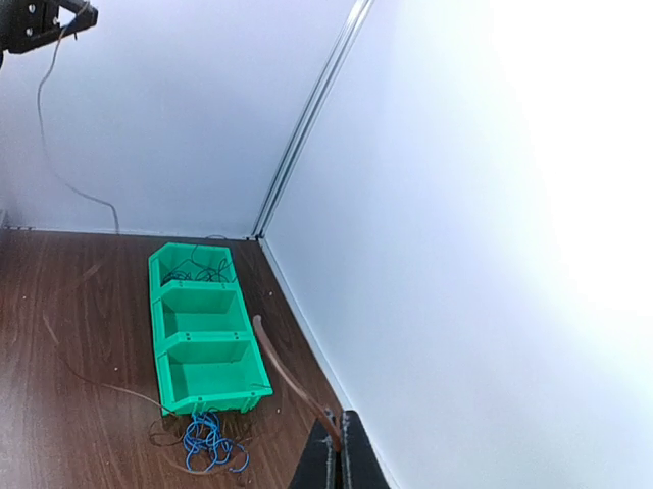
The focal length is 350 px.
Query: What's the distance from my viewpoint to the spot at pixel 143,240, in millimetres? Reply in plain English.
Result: The spot at pixel 143,240 is at a depth of 761 millimetres.
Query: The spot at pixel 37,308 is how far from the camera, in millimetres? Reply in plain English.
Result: The camera sees the spot at pixel 37,308 at a depth of 483 millimetres.
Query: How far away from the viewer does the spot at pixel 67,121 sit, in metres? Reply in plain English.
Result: Measured from the camera, the spot at pixel 67,121 is 0.551 metres away.
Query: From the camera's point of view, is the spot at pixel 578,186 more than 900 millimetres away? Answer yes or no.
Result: No.
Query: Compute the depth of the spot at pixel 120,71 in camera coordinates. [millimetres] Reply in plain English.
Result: The range from the camera to the spot at pixel 120,71 is 549 millimetres.
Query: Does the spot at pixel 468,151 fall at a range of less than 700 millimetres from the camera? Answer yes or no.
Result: Yes.
